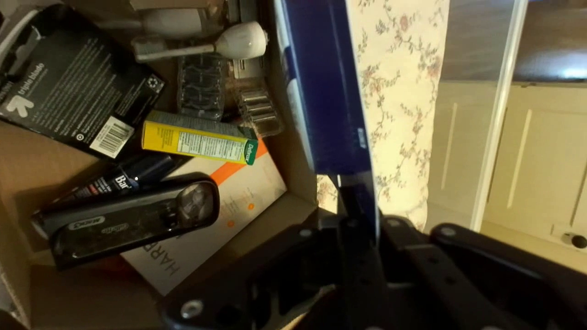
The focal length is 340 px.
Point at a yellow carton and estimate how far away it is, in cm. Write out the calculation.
Pixel: (178, 134)
Endpoints: (143, 129), (258, 147)
Size in pixels = √((258 − 143)² + (147 − 129)²) = 116 px
Real size ≈ 10.7 cm
Depth = focal length × real size ÷ size in pixels = 340 × 10.7 ÷ 116 = 31.4 cm
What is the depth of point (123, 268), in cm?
36.2
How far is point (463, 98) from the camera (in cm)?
70.6
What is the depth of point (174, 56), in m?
0.312
